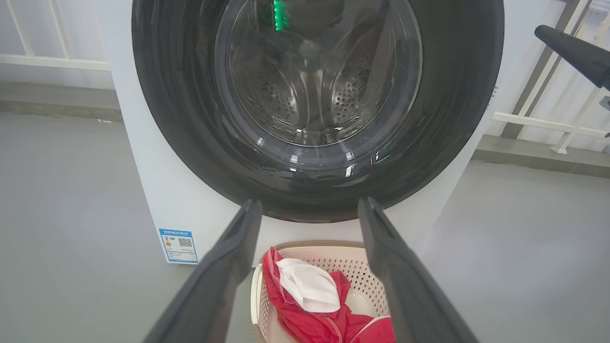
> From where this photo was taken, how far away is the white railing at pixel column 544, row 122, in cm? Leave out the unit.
128.5
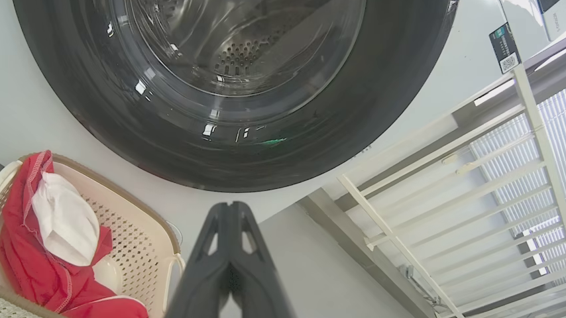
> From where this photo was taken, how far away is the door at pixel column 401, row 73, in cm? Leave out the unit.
40.7
